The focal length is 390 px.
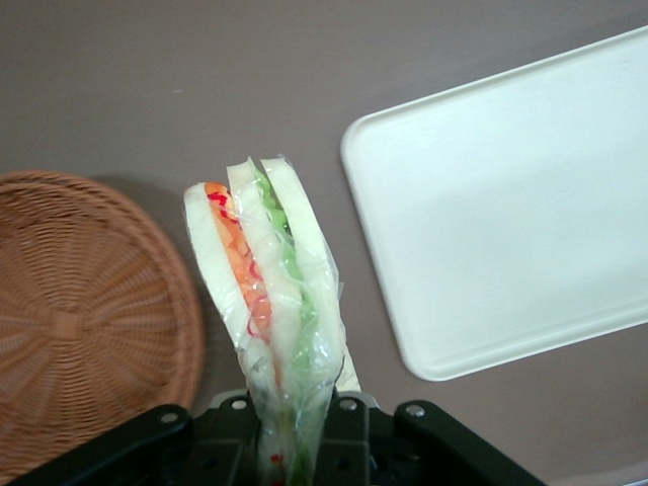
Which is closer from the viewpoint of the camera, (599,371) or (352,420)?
(352,420)

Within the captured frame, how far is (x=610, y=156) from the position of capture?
0.371 metres

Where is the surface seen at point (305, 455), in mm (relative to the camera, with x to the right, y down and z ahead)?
(-6, 62, 118)

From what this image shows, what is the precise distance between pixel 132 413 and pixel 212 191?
12.44 inches

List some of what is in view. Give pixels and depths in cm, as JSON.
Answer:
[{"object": "sandwich", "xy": [269, 304], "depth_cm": 14.0}, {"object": "tray", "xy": [505, 213], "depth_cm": 37.7}, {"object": "basket", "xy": [87, 315], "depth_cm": 38.3}, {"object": "counter", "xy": [203, 81], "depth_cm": 38.5}]

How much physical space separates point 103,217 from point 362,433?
35.2 cm

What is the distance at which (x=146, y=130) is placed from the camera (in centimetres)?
38.9

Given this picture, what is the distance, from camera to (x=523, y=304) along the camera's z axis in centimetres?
38.0

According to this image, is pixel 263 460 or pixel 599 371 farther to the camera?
pixel 599 371

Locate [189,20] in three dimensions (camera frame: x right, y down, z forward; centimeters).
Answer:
(-13.5, -22.4, 38.3)

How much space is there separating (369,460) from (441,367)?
322 mm

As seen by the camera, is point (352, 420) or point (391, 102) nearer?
point (352, 420)

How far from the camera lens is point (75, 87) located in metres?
0.390

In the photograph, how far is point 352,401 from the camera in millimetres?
119

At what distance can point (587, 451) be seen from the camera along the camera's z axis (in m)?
0.386

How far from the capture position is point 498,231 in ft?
1.240

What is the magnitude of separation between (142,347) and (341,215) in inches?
9.25

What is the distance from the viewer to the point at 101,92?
38.9cm
